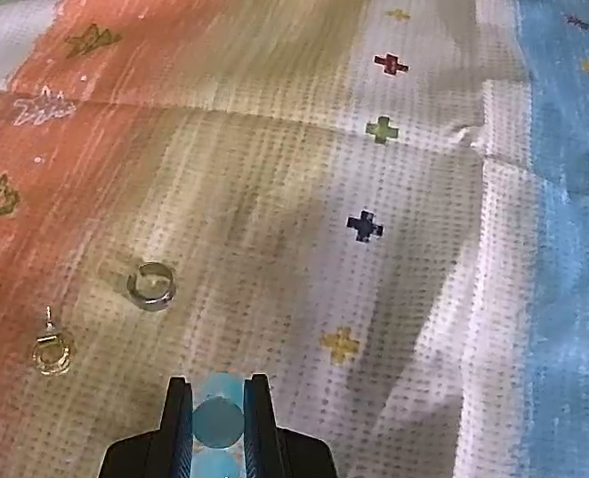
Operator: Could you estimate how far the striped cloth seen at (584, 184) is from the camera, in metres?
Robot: around 0.266 m
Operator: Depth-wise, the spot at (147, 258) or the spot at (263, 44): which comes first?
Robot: the spot at (147, 258)
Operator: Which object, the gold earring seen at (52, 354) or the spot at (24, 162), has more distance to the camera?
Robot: the spot at (24, 162)
